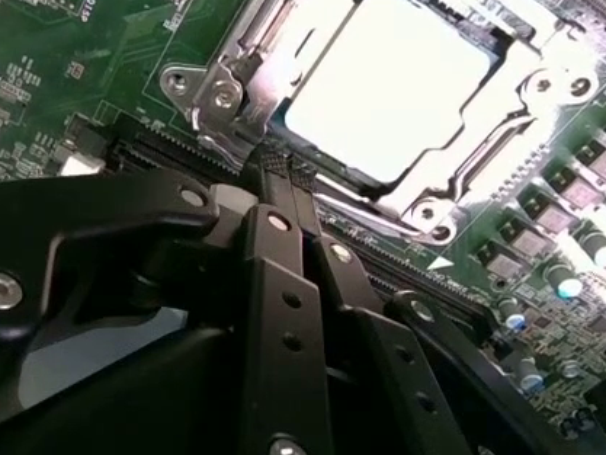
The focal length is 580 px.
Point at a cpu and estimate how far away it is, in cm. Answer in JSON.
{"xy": [406, 80], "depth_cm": 14.8}
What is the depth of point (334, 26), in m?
0.141
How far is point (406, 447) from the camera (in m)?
0.074
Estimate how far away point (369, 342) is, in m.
0.093
